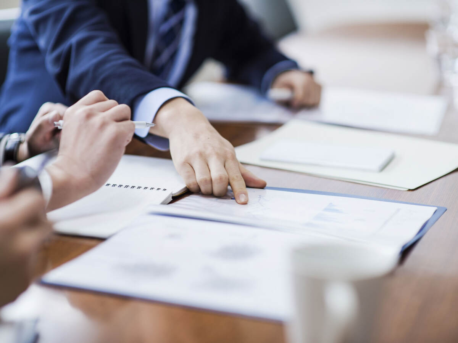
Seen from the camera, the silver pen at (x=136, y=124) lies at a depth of 101.9 centimeters.
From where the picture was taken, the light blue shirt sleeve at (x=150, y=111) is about 112.0 centimeters away.
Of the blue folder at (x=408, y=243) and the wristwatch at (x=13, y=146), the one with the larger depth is the wristwatch.
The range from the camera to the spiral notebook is 96.4 centimeters.
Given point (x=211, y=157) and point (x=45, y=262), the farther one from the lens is point (x=211, y=157).
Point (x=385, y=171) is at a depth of 109.5 centimeters.
